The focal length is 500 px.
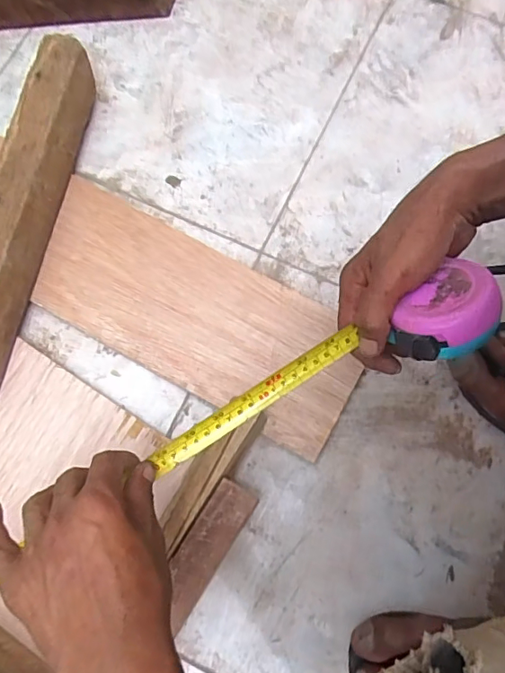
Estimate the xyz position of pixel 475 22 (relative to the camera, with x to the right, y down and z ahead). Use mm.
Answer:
(276, -386, 625)

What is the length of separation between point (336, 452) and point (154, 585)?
0.867 ft

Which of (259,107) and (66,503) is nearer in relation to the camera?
(66,503)

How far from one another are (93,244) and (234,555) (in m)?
0.357

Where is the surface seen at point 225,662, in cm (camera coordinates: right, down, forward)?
(-2.5, 30.7, 45.6)

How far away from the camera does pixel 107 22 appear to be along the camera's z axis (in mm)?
625

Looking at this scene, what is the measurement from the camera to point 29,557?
28.6 cm

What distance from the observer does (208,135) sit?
1.962 feet

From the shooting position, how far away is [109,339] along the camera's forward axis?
20.84 inches

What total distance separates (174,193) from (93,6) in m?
0.245

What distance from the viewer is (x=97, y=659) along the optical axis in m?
0.248

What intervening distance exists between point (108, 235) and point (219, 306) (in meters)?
0.148

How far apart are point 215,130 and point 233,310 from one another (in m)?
0.225

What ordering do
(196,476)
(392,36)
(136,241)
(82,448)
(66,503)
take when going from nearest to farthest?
(66,503) → (196,476) → (82,448) → (136,241) → (392,36)

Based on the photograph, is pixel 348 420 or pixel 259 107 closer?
pixel 348 420

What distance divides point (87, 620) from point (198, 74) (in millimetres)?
581

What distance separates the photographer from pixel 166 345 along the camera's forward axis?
20.66 inches

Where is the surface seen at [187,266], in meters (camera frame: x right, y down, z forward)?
(-0.070, -0.074, 0.547)

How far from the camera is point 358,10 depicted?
2.049 feet

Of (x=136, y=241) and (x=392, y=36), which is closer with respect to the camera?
(x=136, y=241)

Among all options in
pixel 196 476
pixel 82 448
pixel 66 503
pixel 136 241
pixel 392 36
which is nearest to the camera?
pixel 66 503

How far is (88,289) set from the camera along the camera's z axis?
542mm

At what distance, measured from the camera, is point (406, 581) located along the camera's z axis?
46.0 centimetres
